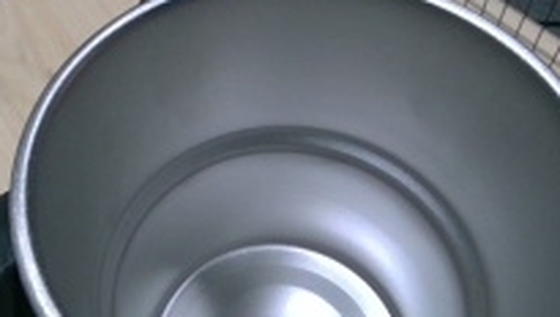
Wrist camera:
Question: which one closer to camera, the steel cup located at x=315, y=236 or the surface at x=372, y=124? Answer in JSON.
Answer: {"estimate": "surface at x=372, y=124"}

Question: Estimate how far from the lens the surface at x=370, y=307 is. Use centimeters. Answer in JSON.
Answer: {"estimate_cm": 12.3}

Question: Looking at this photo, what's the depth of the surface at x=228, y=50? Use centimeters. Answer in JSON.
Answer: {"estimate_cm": 9.3}

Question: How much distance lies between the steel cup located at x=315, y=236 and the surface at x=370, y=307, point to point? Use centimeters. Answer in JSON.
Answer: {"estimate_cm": 1.8}

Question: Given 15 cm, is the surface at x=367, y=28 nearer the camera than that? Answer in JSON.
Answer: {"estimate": true}

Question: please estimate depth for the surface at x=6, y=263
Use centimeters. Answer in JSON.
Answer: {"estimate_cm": 6.6}

